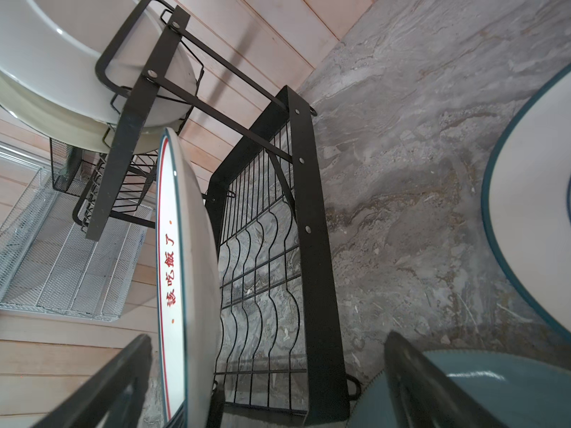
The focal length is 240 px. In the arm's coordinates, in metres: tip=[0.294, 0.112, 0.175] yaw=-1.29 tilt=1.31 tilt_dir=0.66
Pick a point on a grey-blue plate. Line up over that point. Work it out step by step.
Grey-blue plate: pixel (531, 394)
Going straight down, the gripper lands at: (446, 370)
Gap right in the picture ≈ 0.043 m
Gap up in the picture ≈ -0.013 m
Picture right, in the arm's axes = (cos(yaw), sin(yaw)) = (cos(-1.29), sin(-1.29)) = (0.277, -0.961)
Picture up, in the arm's axes = (-sin(yaw), cos(yaw)) = (0.961, 0.277)
Move = gap right × picture right + gap up × picture up = 0.043 × (0.277, -0.961) + (-0.013) × (0.961, 0.277) = (-0.001, -0.045) m
New position = tip + move = (0.294, 0.112) + (-0.001, -0.045) = (0.293, 0.067) m
Length of the move = √((-0.001)² + (-0.045)²) = 0.045 m
Lined up to begin with (within 0.02 m)? 0.045 ≥ 0.02, so no
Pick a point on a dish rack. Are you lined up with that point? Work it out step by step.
Dish rack: pixel (279, 364)
Going straight down, the gripper lands at: (446, 370)
Gap right in the picture ≈ -0.186 m
Gap up in the picture ≈ 0.019 m
Picture right, in the arm's axes = (cos(yaw), sin(yaw)) = (cos(-1.29), sin(-1.29)) = (0.277, -0.961)
Picture up, in the arm's axes = (-sin(yaw), cos(yaw)) = (0.961, 0.277)
Move = gap right × picture right + gap up × picture up = -0.186 × (0.277, -0.961) + 0.019 × (0.961, 0.277) = (-0.033, 0.184) m
New position = tip + move = (0.294, 0.112) + (-0.033, 0.184) = (0.261, 0.296) m
Length of the move = √((-0.033)² + 0.184²) = 0.187 m
Lined up (within 0.02 m)? 0.187 ≥ 0.02, so no
